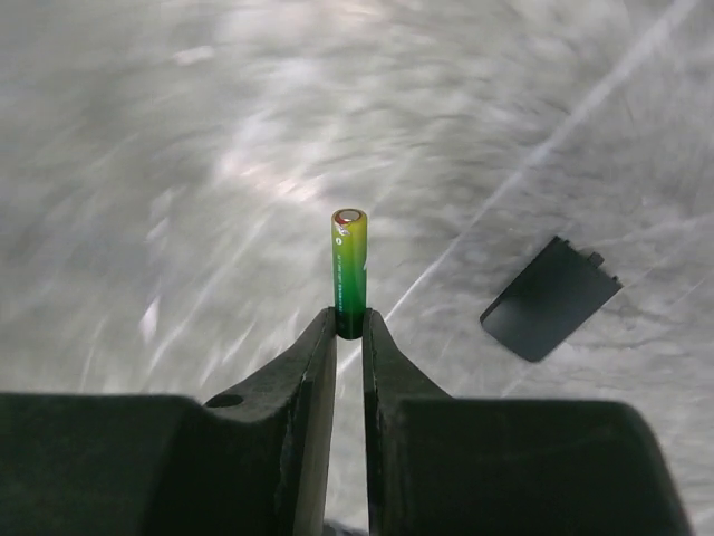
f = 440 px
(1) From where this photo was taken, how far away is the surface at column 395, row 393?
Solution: 3.1 inches
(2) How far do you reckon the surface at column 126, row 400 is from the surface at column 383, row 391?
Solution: 2.1 inches
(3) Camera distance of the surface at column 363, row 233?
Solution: 4.9 inches
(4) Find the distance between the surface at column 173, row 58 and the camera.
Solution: 7.3 inches
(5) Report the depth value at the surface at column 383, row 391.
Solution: 3.1 inches
